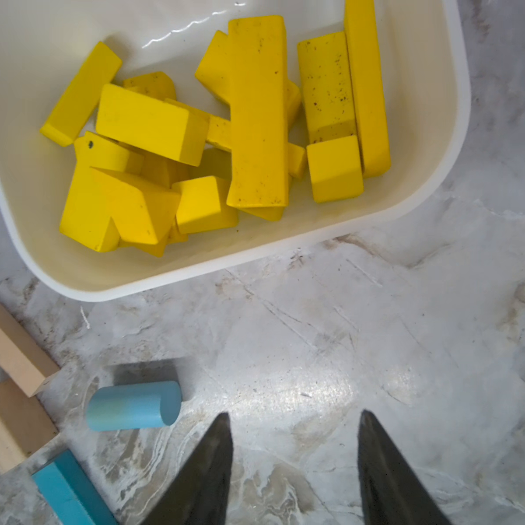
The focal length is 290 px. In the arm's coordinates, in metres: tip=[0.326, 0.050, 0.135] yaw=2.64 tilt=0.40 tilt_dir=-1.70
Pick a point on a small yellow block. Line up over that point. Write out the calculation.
Small yellow block: at (332, 155)
Going straight down, the gripper lands at: (322, 319)
Gap right in the image: about 0.006 m
Gap up in the image: about 0.100 m
Image right, in the arm's axes = (cos(yaw), sin(yaw)) = (cos(2.64), sin(2.64)) = (-0.877, 0.481)
Image up, in the arm's axes = (-sin(yaw), cos(yaw)) = (-0.481, -0.877)
Move = gap right * image right + gap up * image up = 0.006 * (-0.877, 0.481) + 0.100 * (-0.481, -0.877) = (-0.053, -0.085) m
Goal = tip + move = (0.326, 0.050) + (-0.053, -0.085) = (0.273, -0.035) m
Length of the move = sqrt((-0.053)^2 + (-0.085)^2) = 0.100 m
Lined up to begin with (within 0.02 m)? 0.100 >= 0.02, so no
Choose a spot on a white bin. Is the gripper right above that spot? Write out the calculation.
White bin: at (29, 40)
Going straight down, the gripper lands at: (322, 319)
Gap right in the image: about -0.167 m
Gap up in the image: about 0.159 m
Image right, in the arm's axes = (cos(yaw), sin(yaw)) = (cos(2.64), sin(2.64)) = (-0.877, 0.481)
Image up, in the arm's axes = (-sin(yaw), cos(yaw)) = (-0.481, -0.877)
Move = gap right * image right + gap up * image up = -0.167 * (-0.877, 0.481) + 0.159 * (-0.481, -0.877) = (0.070, -0.220) m
Goal = tip + move = (0.326, 0.050) + (0.070, -0.220) = (0.396, -0.170) m
Length of the move = sqrt(0.070^2 + (-0.220)^2) = 0.231 m
Lined up (within 0.02 m)? 0.231 >= 0.02, so no
